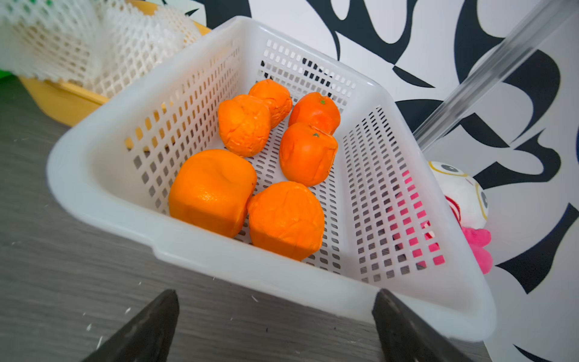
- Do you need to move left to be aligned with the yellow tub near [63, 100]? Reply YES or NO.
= YES.
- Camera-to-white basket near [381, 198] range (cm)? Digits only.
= 23.6
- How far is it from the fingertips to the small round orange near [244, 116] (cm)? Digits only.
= 18.9
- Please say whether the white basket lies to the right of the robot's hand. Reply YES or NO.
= YES.
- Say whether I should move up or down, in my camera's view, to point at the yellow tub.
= up
